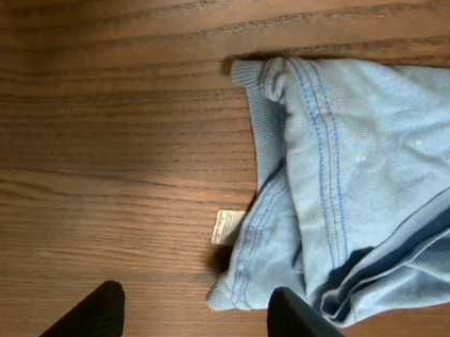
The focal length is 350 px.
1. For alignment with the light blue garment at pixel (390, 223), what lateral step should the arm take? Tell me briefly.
Approximately 12.0 cm right.
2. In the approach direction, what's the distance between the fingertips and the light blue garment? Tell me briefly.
I'd say 10.9 cm.
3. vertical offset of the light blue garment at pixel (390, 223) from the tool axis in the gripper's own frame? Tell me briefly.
The gripper should go 4.8 cm down.
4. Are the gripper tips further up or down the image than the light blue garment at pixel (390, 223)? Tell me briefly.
In the image, the gripper tips appear further down.
